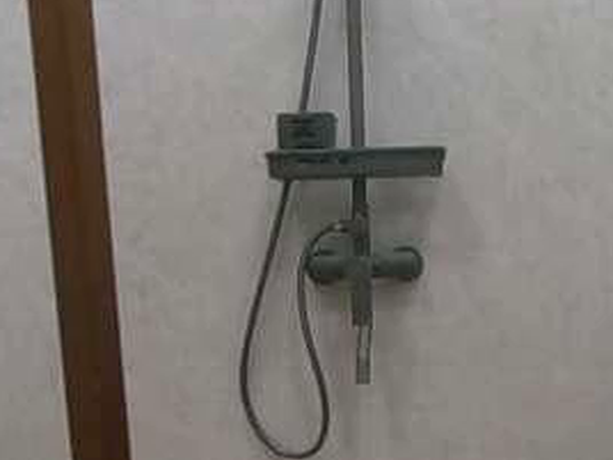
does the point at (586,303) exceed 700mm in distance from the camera yes
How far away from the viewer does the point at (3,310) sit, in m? 1.322m
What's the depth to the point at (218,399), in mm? 1280mm
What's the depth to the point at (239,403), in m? 1.277m
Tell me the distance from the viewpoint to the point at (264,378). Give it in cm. 127.3cm
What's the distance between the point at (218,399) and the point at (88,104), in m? 0.724m
